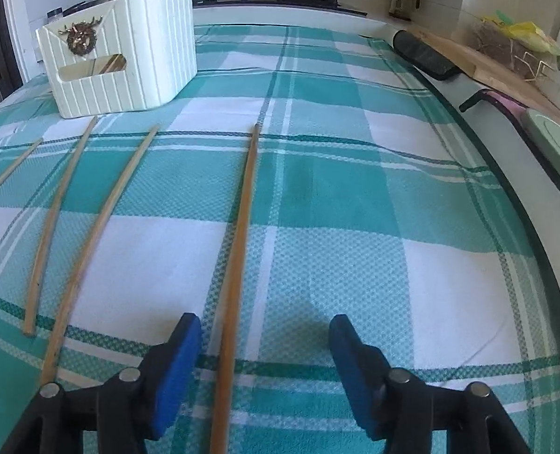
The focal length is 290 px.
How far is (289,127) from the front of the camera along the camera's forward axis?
23.1 centimetres

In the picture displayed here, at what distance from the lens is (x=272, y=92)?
11.04 inches

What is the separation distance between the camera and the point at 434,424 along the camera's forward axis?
5.8 cm

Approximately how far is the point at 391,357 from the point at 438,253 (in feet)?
0.237

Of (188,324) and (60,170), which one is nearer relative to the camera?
(188,324)

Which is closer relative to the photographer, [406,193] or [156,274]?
[156,274]

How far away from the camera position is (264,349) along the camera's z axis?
114mm

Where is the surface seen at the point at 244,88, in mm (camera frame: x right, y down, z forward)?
(-36, -152, 287)

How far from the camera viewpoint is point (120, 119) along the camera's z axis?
0.240m

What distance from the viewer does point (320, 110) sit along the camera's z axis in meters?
0.258

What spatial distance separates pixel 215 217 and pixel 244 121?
114 millimetres

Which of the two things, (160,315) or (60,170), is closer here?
(160,315)

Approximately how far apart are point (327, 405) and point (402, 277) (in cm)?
7.7

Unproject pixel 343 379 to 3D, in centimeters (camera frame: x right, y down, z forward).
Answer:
(2.3, 5.3, 9.0)

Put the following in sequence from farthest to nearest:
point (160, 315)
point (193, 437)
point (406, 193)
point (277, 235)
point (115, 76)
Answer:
point (115, 76), point (406, 193), point (277, 235), point (160, 315), point (193, 437)

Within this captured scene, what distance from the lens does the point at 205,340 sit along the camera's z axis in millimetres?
115

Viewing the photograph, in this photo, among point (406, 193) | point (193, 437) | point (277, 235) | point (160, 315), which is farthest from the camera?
point (406, 193)

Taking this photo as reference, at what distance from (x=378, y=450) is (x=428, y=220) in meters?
0.137

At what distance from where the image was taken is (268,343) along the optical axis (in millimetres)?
116

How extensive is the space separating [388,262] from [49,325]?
0.183m

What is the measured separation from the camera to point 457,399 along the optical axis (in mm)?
62

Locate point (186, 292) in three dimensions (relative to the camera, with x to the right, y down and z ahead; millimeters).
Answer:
(-44, 31, 129)

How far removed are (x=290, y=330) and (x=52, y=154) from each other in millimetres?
262
